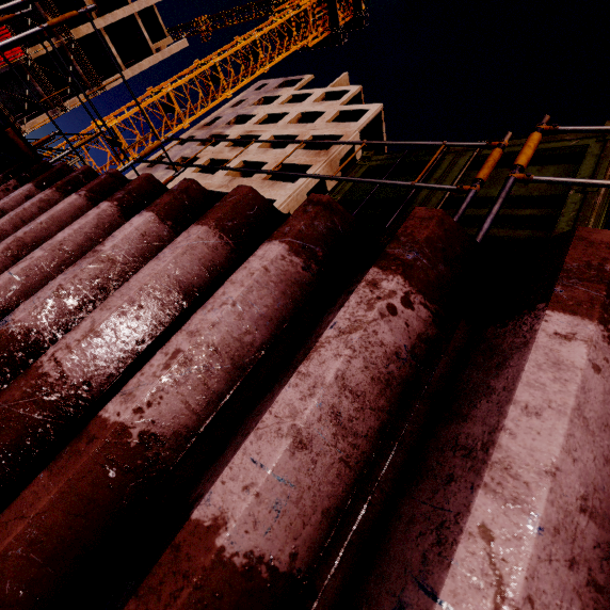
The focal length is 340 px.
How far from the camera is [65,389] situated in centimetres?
127

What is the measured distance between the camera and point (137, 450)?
1.01 meters

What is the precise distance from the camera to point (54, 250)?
2007mm

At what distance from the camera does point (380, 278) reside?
112 cm

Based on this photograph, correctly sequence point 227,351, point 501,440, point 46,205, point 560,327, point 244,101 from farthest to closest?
1. point 244,101
2. point 46,205
3. point 227,351
4. point 560,327
5. point 501,440

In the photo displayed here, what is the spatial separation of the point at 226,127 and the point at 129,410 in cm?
3673

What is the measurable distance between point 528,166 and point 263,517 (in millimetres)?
3384

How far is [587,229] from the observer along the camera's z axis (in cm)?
104

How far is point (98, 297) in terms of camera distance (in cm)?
171

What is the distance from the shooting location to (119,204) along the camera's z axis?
222 centimetres

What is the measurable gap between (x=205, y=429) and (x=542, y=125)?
2.36 metres

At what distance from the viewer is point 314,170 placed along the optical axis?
72.8 feet

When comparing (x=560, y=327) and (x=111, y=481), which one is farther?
(x=111, y=481)

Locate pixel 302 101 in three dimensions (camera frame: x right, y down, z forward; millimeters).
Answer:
(-345, -20315, 34429)

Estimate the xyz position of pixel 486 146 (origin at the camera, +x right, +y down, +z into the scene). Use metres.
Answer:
(1.16, -1.01, 2.24)

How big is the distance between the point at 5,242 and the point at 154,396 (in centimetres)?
207

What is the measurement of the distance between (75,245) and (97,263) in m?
0.47

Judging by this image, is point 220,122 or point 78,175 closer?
point 78,175

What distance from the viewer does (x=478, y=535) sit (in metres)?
0.63

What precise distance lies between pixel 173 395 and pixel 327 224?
92cm

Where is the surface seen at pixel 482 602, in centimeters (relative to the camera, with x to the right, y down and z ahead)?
(30, 50, 57)

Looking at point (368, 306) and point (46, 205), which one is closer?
point (368, 306)

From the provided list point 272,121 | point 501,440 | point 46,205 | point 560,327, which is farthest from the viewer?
point 272,121
